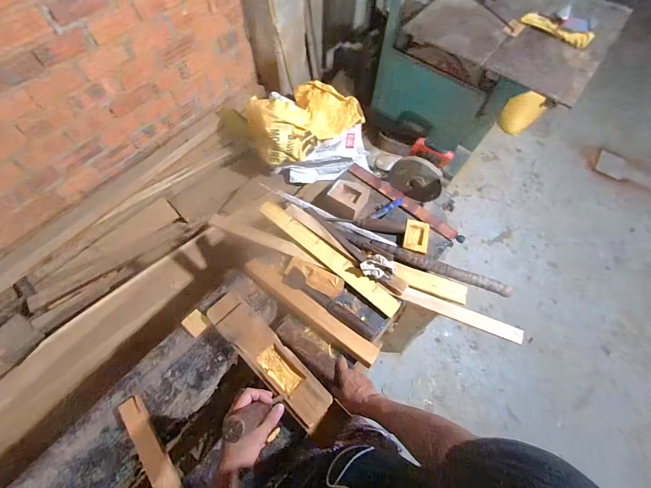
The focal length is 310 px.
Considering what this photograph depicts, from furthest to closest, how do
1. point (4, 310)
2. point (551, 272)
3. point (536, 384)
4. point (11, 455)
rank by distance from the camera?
point (551, 272), point (536, 384), point (4, 310), point (11, 455)

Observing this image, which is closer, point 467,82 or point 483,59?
point 483,59

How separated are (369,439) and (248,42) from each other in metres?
1.731

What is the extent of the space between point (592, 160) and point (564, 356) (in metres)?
1.310

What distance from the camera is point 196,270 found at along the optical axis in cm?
118.1

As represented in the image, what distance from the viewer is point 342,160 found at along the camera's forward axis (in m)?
1.484

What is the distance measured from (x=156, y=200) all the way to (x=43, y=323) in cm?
62.6

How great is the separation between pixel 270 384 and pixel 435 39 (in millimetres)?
1409

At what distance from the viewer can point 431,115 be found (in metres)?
1.702

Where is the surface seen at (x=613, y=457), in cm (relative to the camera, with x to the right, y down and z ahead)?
(122.4, 90.6, 130.3)

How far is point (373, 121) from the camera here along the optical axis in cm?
195.2

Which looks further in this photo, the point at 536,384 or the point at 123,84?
the point at 536,384

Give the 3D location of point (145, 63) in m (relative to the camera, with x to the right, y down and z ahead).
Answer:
(-0.727, -0.727, 1.238)

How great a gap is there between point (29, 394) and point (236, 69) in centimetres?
157.2

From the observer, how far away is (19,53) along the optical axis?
92.3cm

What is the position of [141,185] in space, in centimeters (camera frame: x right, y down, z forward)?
(-82.0, -25.9, 136.8)

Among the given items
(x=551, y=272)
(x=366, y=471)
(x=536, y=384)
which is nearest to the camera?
(x=366, y=471)

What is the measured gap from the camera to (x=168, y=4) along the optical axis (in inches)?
46.13

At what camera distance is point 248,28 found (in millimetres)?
1475

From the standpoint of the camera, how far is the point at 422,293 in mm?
801

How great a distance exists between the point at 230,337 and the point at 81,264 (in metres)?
0.999

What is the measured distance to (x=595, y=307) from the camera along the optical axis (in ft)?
5.043
